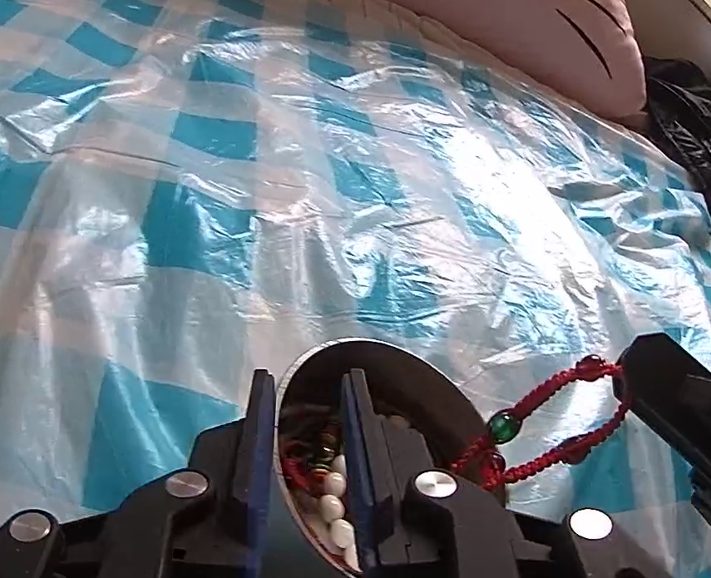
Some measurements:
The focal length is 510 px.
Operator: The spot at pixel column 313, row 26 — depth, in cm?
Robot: Roughly 58.1 cm from the viewpoint.
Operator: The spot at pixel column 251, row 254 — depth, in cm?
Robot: Roughly 24.3 cm from the viewpoint.
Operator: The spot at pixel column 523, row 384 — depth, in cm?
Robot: Roughly 27.6 cm from the viewpoint.
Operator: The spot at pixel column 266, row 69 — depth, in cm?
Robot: Roughly 43.9 cm from the viewpoint.
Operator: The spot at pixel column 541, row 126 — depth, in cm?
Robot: Roughly 66.1 cm from the viewpoint.
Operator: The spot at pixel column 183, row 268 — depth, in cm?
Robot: Roughly 21.6 cm from the viewpoint.
